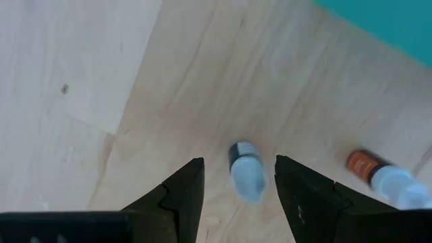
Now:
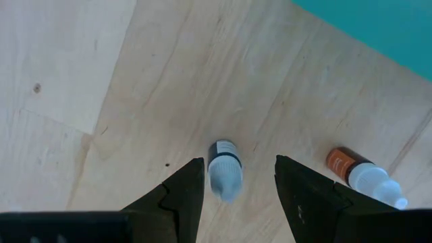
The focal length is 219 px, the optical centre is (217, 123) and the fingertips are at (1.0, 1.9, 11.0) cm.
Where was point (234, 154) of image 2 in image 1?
[256, 156]
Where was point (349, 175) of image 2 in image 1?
[372, 177]
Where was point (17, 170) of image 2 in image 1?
[44, 168]
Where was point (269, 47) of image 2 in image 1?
[292, 49]
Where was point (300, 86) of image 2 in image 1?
[322, 88]
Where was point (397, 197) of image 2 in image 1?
[425, 200]
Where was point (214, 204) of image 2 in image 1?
[233, 204]
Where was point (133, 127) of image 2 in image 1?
[155, 128]
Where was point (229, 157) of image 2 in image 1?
[251, 158]
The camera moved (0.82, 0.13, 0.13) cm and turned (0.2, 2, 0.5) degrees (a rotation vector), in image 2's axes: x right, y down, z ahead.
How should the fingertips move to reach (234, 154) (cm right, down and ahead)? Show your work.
Match in image 1: (256, 156)
Lens distortion: small
With the camera's turn undone = (256, 156) rotated by (-0.2, -2, -0.5) degrees = (248, 156)
Disparity in x = 248 - 234 = 14 px
Pixels from centre = 248 - 217 = 31 px
Depth = (focal length * move right - pixels from centre * move ahead) / disparity = (219 * 0.82 - 31 * 0.13) / 14 = (179.58 - 4.03) / 14 = 175.55 / 14 = 12.5 cm
Right of the camera = (x - centre x) * depth / focal length = (234 - 217) * 12.5 / 219 = 1.0 cm
Down from the camera = (y - centre y) * depth / focal length = (154 - 123) * 12.5 / 219 = 1.8 cm
Offset = (right, down, depth) - fingertips = (1.0, 1.8, 12.5) - (1.0, 1.9, 11.0) = (0.0, -0.1, 1.5) cm
Is that point where the fingertips would close? no
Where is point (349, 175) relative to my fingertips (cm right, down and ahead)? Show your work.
Match in image 1: (372, 177)
Lens distortion: small, but the parallax is too slight for a reliable depth
Estimated depth ≈ 12.1 cm
Right of the camera = (x - centre x) * depth / focal length = (349 - 217) * 12.1 / 219 = 7.3 cm
Down from the camera = (y - centre y) * depth / focal length = (175 - 123) * 12.1 / 219 = 2.9 cm
Offset = (right, down, depth) - fingertips = (7.3, 2.9, 12.1) - (1.0, 1.9, 11.0) = (6.3, 1.0, 1.1) cm
Is that point where the fingertips would close? no
